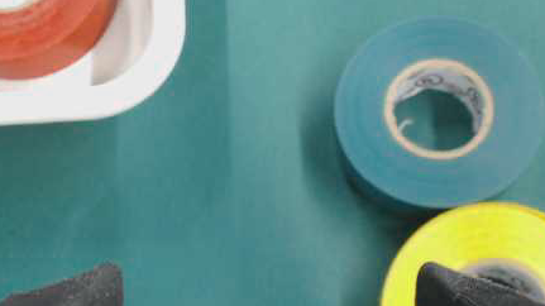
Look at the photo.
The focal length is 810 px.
**Question:** How wide must the gripper open to fit around the teal tape @ [445, 178]? No need to be exact. Tell me briefly.
**Answer:** Something like 3 inches.

